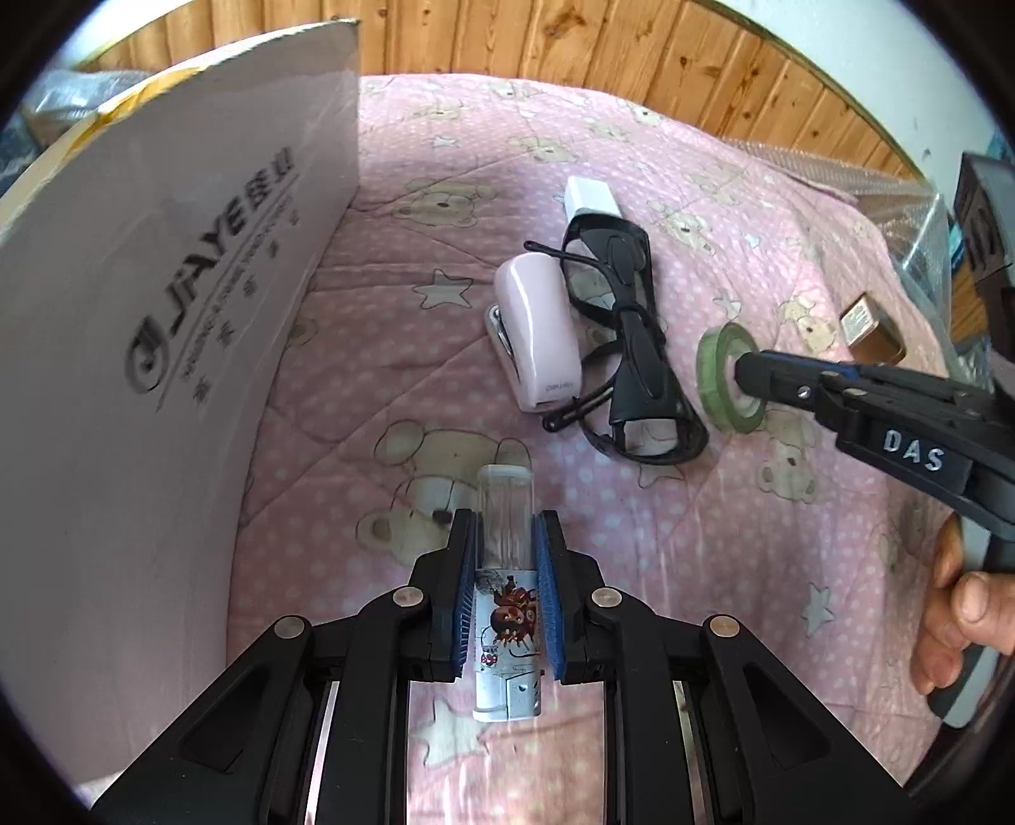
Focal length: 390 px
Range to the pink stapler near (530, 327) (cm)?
Roughly 13.2 cm from the viewpoint.
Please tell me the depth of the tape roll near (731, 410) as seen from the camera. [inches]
Maybe 5.5 in.
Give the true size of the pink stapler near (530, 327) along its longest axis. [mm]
Roughly 59 mm at its longest.
